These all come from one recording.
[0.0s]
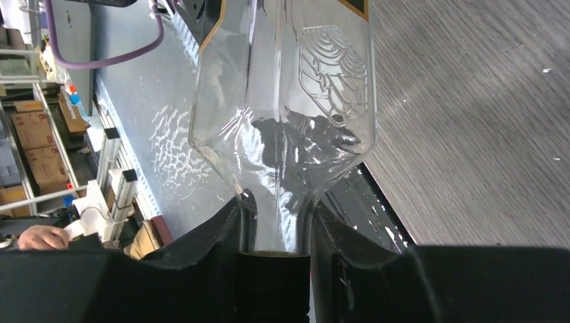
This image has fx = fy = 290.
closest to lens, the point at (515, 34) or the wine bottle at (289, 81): the wine bottle at (289, 81)
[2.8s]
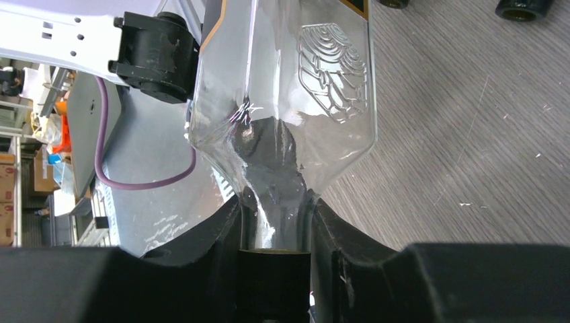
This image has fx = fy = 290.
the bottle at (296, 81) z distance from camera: 11.1 centimetres
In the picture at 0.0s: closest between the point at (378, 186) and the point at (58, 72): the point at (378, 186)
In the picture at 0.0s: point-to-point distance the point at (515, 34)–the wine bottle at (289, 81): 14.6 centimetres
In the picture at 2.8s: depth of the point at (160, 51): 30.4 centimetres
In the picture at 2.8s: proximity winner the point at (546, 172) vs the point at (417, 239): the point at (546, 172)
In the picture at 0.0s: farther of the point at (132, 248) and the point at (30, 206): the point at (30, 206)
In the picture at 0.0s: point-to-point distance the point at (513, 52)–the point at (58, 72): 340.0 centimetres
